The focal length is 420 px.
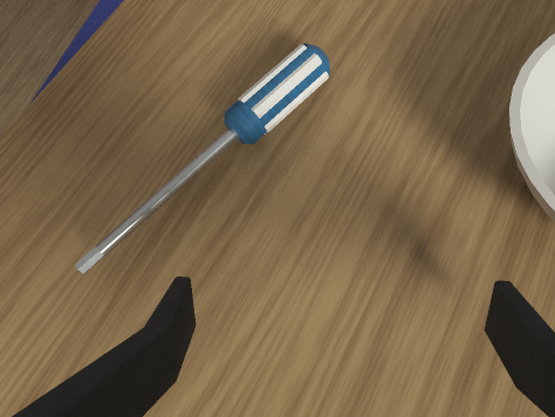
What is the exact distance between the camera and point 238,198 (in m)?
0.170

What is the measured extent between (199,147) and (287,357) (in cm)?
9.5

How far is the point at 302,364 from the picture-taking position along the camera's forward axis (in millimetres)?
140

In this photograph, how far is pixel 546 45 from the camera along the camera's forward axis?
0.423 feet

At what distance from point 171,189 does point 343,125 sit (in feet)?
0.243

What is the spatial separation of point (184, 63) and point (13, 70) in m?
1.607

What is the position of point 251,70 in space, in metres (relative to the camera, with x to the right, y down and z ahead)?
(-0.012, -0.065, 0.197)

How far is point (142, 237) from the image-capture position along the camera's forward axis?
0.173 meters

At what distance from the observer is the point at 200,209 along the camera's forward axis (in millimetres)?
172

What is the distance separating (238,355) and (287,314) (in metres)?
0.021

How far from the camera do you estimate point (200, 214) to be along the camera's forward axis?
0.171m

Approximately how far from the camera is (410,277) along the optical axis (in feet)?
0.468

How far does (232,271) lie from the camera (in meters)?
0.159

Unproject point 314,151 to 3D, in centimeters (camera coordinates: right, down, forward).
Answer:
(1.5, -2.3, 17.1)
